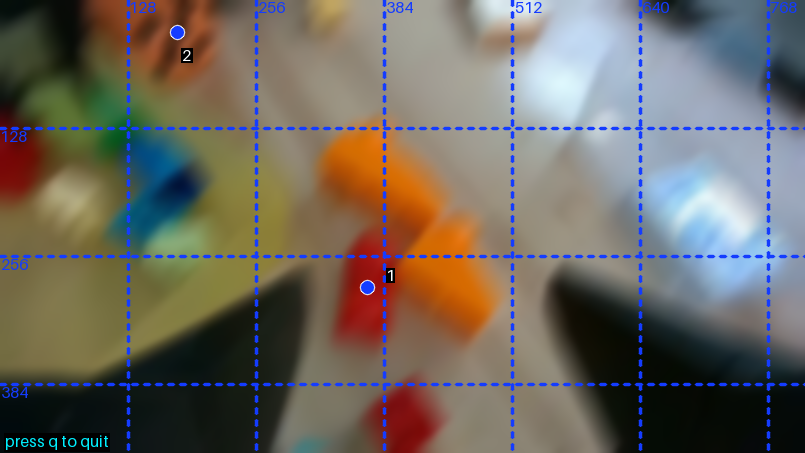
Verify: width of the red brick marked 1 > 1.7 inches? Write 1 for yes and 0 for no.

0

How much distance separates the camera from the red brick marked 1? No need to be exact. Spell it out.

nine inches

